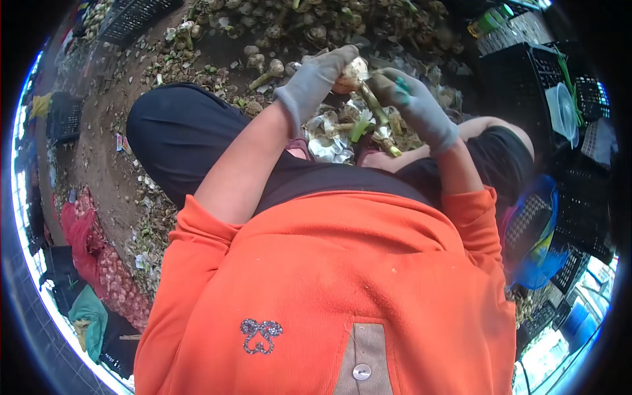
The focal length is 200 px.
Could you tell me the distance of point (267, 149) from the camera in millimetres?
229

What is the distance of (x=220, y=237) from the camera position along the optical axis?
0.733 ft

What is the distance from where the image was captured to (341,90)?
242mm

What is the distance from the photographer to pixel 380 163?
0.46 metres

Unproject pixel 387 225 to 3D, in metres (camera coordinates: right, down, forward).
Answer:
(0.066, 0.019, 0.172)

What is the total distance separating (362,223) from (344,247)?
1.38 inches

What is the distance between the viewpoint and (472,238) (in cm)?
21.5

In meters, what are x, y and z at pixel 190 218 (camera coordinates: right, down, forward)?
(-0.146, 0.016, 0.211)

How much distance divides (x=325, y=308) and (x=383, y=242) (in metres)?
0.07

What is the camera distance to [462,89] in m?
0.52

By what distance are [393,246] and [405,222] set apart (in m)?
0.04

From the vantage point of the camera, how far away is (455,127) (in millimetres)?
204

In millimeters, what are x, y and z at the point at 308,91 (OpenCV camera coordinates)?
(-5, -127, 205)

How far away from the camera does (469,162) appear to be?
20.7 centimetres

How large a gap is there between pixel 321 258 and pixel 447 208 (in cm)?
21.2

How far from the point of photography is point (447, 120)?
200 millimetres
